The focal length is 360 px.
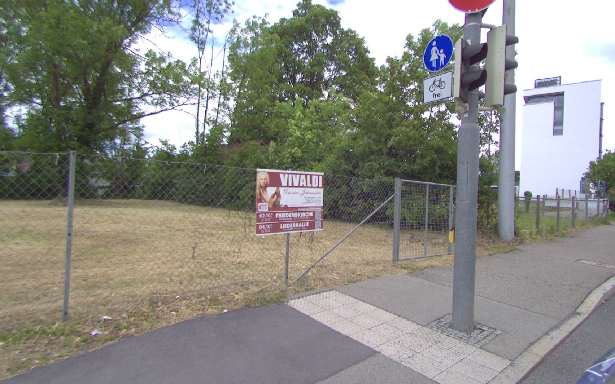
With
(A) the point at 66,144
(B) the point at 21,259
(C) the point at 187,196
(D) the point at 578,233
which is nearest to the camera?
(B) the point at 21,259

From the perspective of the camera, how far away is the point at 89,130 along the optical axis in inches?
694

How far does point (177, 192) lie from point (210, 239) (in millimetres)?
13724

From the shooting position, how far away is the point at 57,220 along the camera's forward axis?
10.3 metres

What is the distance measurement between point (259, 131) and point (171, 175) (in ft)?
21.3

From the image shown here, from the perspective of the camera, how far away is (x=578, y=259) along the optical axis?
7.86 meters

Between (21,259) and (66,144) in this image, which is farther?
(66,144)

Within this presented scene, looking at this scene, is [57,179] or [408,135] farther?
[57,179]

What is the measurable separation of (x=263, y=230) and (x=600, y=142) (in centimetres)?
8836

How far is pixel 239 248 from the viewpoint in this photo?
23.6 ft

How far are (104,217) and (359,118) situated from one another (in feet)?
27.7

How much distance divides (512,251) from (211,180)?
1397 centimetres

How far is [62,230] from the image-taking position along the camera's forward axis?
851 centimetres

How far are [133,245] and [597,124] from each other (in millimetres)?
89208

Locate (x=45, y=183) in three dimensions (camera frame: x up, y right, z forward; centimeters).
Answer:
(56, -1796, 2473)

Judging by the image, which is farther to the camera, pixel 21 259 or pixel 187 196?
pixel 187 196

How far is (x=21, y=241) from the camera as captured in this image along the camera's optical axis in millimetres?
7184

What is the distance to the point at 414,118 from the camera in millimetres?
10303

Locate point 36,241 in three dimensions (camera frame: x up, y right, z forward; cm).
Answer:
(-95, -538, 716)

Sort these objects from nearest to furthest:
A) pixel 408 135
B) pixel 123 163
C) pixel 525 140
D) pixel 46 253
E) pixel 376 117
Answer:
1. pixel 46 253
2. pixel 408 135
3. pixel 376 117
4. pixel 123 163
5. pixel 525 140

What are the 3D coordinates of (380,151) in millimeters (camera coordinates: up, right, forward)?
(1253, 2374, 11617)

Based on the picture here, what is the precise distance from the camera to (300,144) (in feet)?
49.6

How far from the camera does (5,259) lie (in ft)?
18.6
